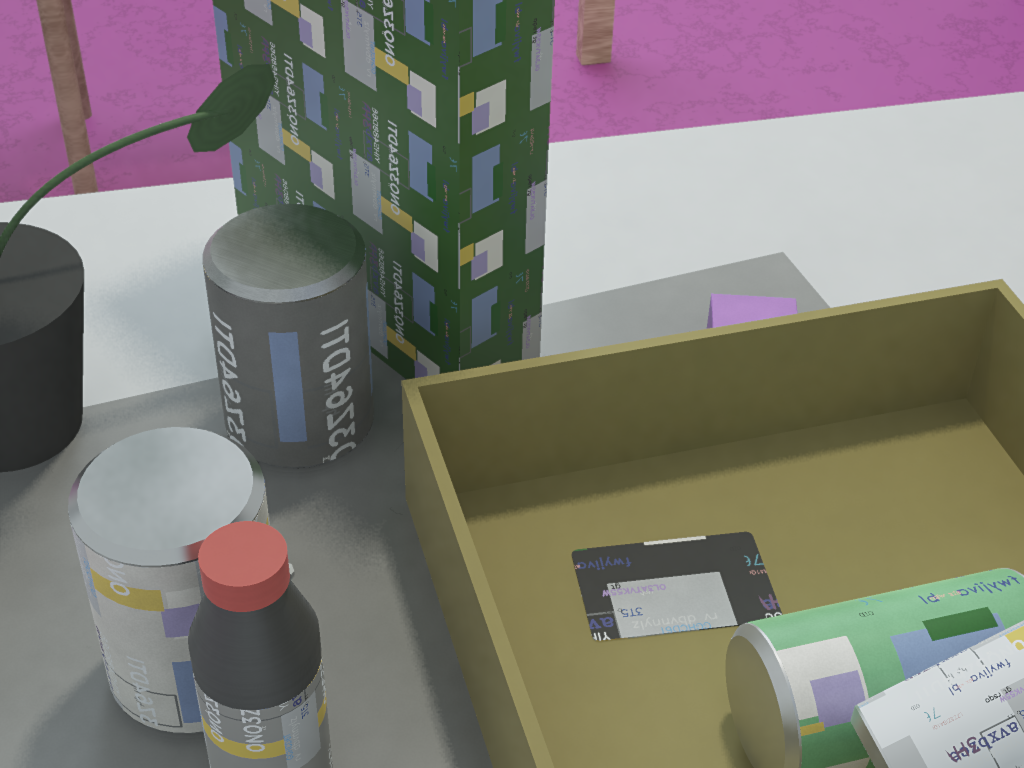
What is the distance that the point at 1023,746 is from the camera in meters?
0.526

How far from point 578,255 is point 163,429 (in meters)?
0.342

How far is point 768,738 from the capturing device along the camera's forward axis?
602 millimetres

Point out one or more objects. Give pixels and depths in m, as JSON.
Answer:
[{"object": "bottle", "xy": [257, 656], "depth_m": 0.538}, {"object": "card", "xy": [674, 586], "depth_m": 0.702}]

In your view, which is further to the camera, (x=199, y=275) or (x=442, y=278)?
(x=199, y=275)

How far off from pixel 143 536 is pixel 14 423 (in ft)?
0.610

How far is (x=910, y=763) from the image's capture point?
0.530 metres

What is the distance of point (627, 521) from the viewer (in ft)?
2.404

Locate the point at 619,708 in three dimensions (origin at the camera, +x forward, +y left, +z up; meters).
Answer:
(0.652, -0.045, -0.136)

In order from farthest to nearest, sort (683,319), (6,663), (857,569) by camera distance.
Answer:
(683,319) → (857,569) → (6,663)

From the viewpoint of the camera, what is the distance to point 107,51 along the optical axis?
237.2 cm

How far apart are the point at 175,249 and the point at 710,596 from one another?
15.07 inches

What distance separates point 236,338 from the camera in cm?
70.7

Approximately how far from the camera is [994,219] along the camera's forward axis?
0.931 metres

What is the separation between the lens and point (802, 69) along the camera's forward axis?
2373mm

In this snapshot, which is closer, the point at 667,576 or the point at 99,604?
the point at 99,604

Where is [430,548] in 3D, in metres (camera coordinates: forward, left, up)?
(0.696, 0.036, -0.073)

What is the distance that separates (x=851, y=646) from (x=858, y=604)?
0.027 meters
